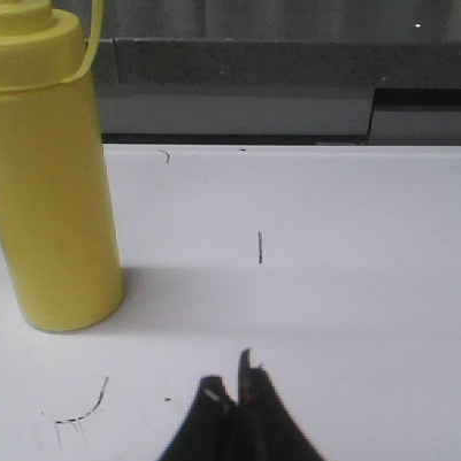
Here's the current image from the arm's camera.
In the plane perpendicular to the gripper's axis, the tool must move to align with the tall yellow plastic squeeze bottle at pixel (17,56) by 90 millimetres left and 68 millimetres up.
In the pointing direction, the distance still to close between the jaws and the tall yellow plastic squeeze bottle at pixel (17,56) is 151 millimetres.
